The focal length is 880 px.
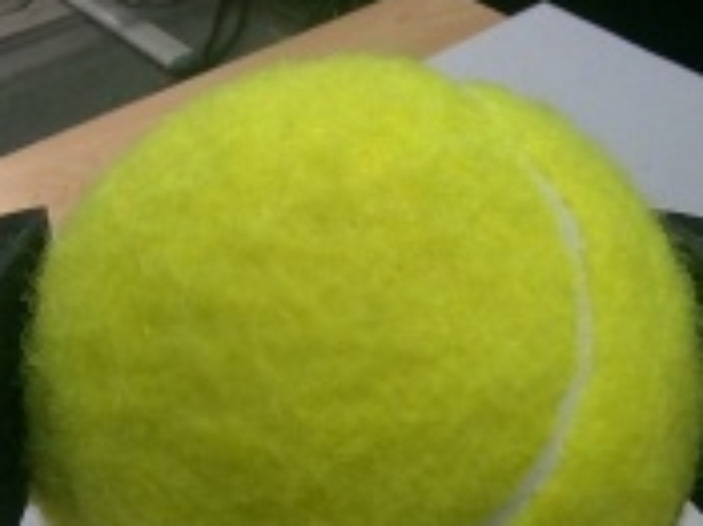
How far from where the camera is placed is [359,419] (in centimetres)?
7.1

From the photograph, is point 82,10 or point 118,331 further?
point 82,10

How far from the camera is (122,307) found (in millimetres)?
78

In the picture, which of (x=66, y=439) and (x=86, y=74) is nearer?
(x=66, y=439)

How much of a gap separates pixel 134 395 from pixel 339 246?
0.075 ft

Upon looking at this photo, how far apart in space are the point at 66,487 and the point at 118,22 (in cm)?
194.7

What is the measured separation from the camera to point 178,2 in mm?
2032

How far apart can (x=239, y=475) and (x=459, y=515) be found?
19mm

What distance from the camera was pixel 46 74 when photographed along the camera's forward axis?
1.777 meters

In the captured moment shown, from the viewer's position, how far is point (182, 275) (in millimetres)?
76

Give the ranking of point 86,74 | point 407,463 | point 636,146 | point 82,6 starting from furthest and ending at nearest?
point 82,6 > point 86,74 > point 636,146 > point 407,463

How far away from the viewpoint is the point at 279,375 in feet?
0.235

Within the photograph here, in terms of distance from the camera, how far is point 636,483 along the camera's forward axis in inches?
3.03

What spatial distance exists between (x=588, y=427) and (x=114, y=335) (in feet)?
0.140

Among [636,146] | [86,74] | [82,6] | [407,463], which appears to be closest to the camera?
[407,463]

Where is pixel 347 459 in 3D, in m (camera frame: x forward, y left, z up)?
(0.070, 0.000, -0.016)

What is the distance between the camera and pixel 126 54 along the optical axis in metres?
1.857

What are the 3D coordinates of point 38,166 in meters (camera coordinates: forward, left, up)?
(0.482, 0.175, 0.054)

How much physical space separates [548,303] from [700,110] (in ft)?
1.676

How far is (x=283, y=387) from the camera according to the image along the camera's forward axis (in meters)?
0.072

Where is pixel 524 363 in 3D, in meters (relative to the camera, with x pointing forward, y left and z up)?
(0.073, -0.014, -0.008)

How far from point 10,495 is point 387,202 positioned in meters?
0.050

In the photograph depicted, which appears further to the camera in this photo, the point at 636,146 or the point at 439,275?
the point at 636,146
